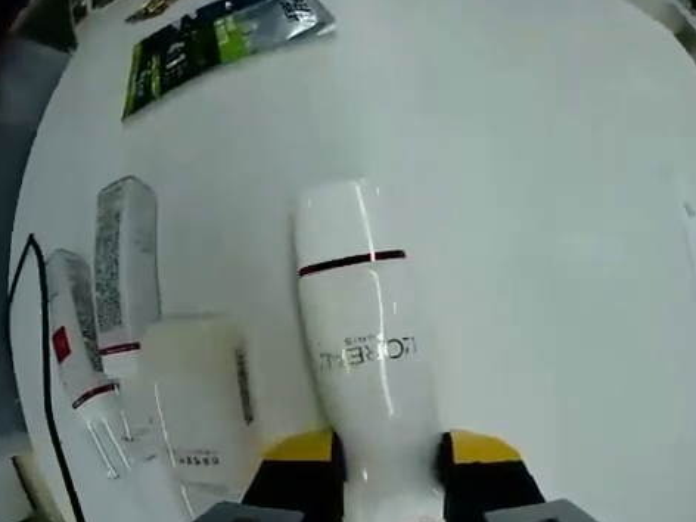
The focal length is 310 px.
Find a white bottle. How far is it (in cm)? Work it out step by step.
Pixel: (362, 332)
Edge pixels: (318, 392), (433, 372)
Apparent span = √((433 - 318)² + (392 - 372)²) = 117 px
Actual span ≈ 4.2 cm
Distance from the camera = focal length · actual span / apparent span = 310 · 4.2 / 117 = 11.1 cm
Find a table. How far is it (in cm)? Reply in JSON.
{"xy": [553, 155], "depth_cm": 15.9}
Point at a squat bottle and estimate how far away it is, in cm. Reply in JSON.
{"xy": [202, 398], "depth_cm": 8.8}
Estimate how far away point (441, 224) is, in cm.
14.4
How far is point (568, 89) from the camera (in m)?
0.171
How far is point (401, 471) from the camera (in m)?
0.096
